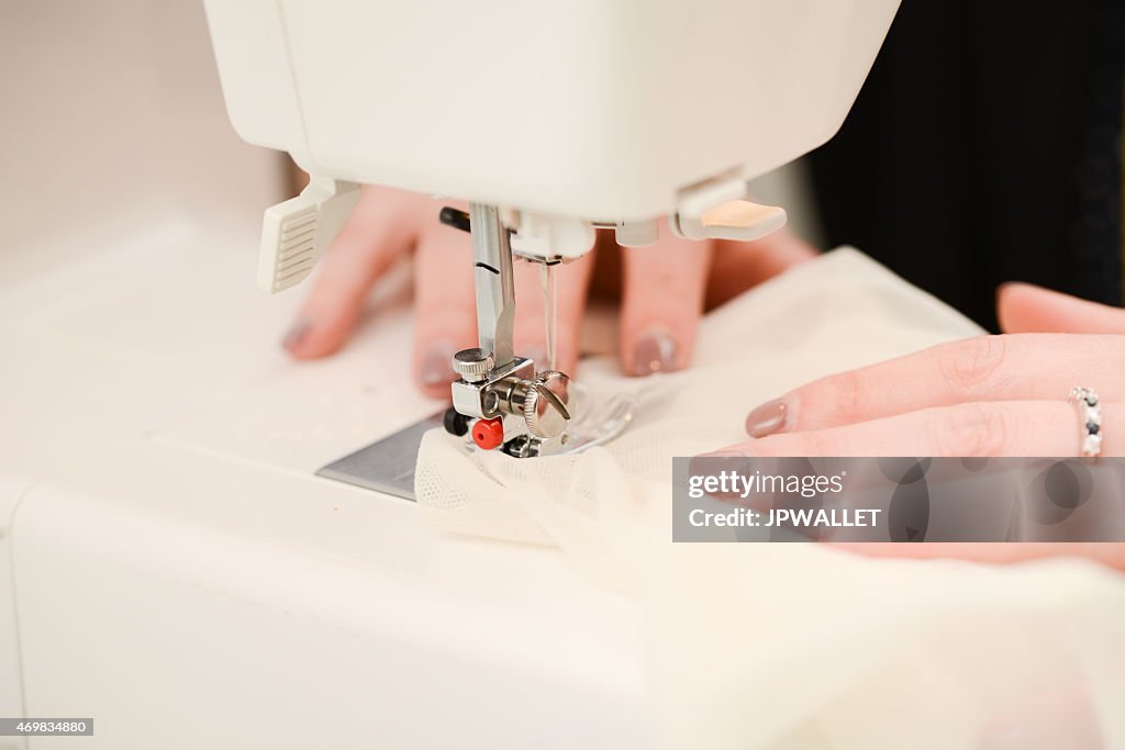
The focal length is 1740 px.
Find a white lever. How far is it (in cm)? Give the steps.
Pixel: (302, 232)
Opposite edges: (259, 286), (342, 181)
Apparent span = sqrt((342 - 259)**2 + (286 - 181)**2) = 134 px
Real span ~ 3.2 cm
Depth = focal length * real span / apparent span = 1740 * 3.2 / 134 = 41.6 cm
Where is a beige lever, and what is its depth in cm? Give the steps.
Pixel: (743, 221)
Opposite edges: (700, 223), (787, 217)
Apparent span = sqrt((787 - 700)**2 + (223 - 217)**2) = 87 px
Real span ~ 1.9 cm
Depth = focal length * real span / apparent span = 1740 * 1.9 / 87 = 38.0 cm
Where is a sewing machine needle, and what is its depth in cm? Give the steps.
Pixel: (549, 310)
Opposite edges: (548, 262), (552, 369)
Apparent span = sqrt((552 - 548)**2 + (369 - 262)**2) = 107 px
Real span ~ 2.6 cm
Depth = focal length * real span / apparent span = 1740 * 2.6 / 107 = 42.3 cm
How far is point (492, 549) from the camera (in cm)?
40.7
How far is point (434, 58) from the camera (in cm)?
36.6
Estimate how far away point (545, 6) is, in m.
0.35
